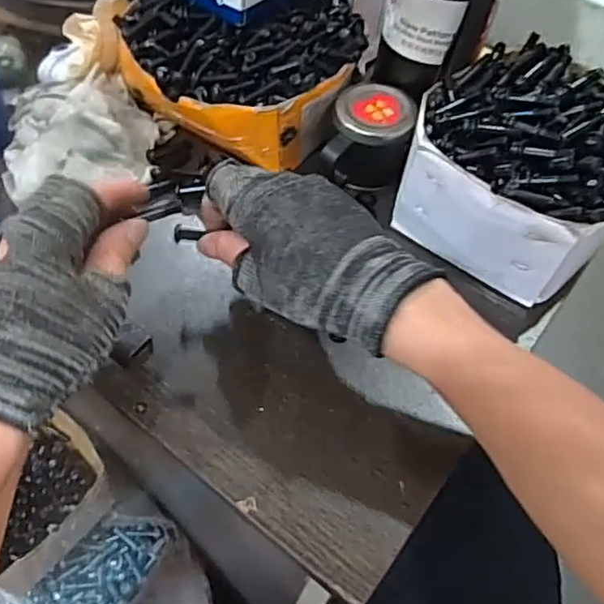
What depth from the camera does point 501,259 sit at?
1.380ft

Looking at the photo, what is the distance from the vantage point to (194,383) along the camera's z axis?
392 mm

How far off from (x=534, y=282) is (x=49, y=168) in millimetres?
353

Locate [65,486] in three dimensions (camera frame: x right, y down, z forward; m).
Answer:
(-0.219, 0.170, 0.554)

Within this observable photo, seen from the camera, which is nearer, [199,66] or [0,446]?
[0,446]

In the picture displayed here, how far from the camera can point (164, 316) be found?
41.1cm

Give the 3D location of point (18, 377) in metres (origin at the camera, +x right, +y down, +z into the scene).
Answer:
(-0.131, 0.035, 0.275)

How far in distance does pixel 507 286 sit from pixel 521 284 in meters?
0.010

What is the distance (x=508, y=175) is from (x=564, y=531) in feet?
0.678

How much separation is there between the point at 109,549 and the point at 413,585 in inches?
11.92

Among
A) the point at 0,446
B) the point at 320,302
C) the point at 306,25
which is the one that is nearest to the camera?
the point at 0,446

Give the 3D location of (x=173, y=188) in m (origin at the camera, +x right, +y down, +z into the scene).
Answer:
(-0.099, -0.087, 0.466)

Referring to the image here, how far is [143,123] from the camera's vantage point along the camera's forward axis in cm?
49.5

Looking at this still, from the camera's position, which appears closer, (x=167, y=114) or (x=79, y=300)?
(x=79, y=300)

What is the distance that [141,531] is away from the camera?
2.022ft

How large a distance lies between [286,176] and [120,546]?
17.47 inches

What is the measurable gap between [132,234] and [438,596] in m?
0.358

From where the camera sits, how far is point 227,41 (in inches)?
17.90

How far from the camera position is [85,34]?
497 millimetres

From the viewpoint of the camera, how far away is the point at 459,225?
41.8 cm

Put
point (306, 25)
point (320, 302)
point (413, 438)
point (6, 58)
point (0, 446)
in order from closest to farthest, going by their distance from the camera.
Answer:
point (0, 446) → point (320, 302) → point (413, 438) → point (306, 25) → point (6, 58)

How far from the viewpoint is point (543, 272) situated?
0.413 meters

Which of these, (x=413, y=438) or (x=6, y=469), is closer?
(x=6, y=469)
